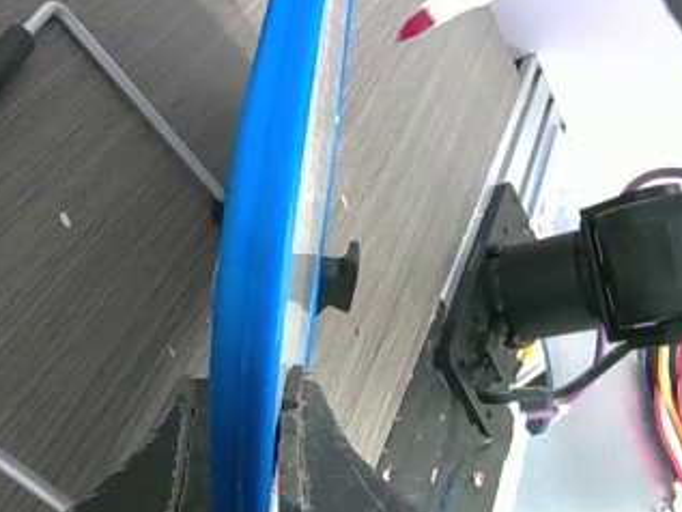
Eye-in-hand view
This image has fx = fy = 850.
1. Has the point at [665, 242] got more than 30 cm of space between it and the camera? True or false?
True.
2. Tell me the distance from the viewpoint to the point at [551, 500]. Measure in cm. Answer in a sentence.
From the viewpoint of this photo, the point at [551, 500] is 58.1 cm away.
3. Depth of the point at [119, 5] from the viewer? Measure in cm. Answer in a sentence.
The camera is separated from the point at [119, 5] by 31.3 cm.
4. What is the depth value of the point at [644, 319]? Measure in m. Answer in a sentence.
The point at [644, 319] sits 0.476 m from the camera.
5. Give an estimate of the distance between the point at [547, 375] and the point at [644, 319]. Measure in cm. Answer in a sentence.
Measured point to point, the point at [547, 375] and the point at [644, 319] are 15.3 cm apart.
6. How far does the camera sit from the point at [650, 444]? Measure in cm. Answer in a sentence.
The distance between the lens and the point at [650, 444] is 82.5 cm.
